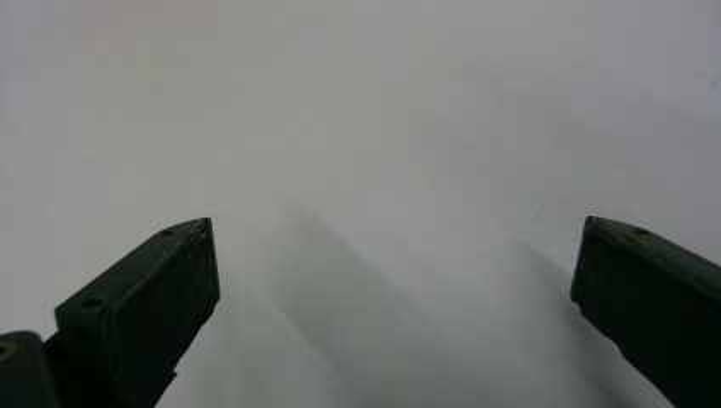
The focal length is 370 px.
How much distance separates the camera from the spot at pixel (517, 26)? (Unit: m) 0.152 m
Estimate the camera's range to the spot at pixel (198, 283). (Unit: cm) 8.0 cm
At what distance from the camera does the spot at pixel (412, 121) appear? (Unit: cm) 13.8 cm
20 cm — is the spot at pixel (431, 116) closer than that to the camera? yes
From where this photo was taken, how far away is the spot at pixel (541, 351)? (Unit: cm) 9.9 cm
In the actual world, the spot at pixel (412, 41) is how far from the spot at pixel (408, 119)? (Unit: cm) 4.1 cm
